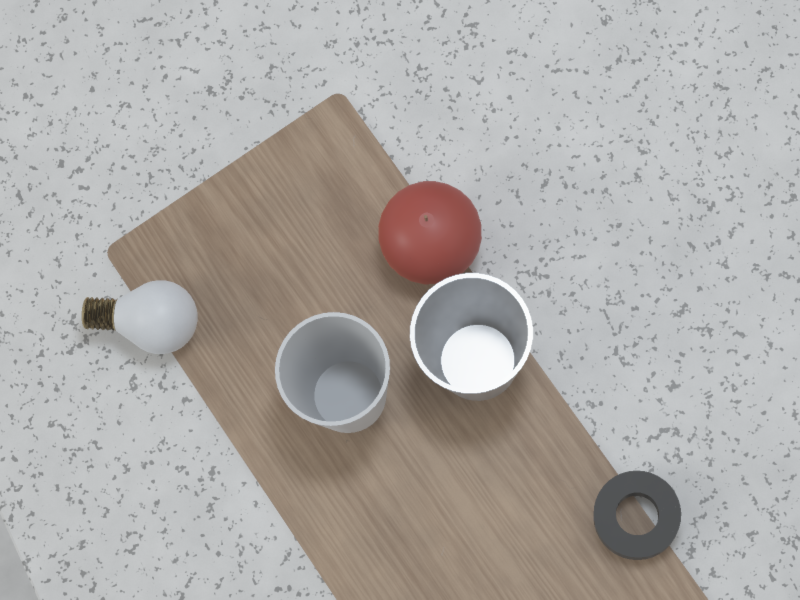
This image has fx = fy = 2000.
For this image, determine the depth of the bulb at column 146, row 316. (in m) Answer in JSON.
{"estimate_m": 1.52}

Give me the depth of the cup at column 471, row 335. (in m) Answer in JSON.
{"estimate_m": 1.55}

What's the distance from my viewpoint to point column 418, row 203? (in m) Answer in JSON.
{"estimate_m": 1.51}

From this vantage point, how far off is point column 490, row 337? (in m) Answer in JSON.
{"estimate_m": 1.55}

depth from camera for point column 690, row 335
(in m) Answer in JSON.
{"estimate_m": 1.54}

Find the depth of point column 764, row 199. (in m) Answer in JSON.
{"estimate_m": 1.56}

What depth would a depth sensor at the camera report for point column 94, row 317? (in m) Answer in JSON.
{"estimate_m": 1.54}

